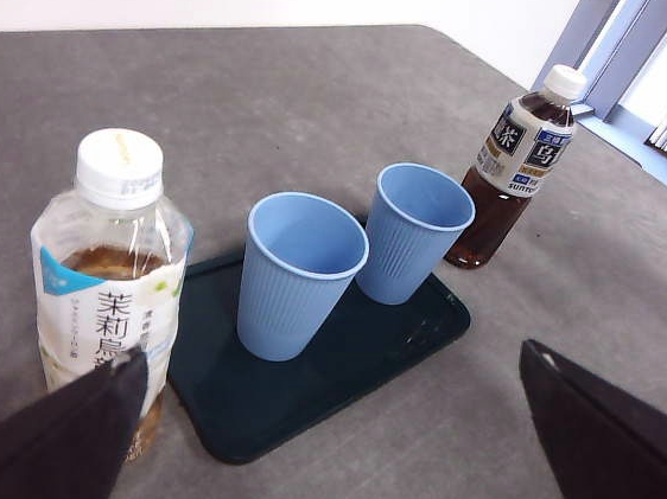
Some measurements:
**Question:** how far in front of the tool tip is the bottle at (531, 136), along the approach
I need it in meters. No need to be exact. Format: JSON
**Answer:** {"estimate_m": 0.35}

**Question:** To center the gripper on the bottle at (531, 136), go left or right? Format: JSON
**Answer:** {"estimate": "right"}

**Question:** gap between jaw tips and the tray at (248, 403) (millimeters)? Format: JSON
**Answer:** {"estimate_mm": 276}

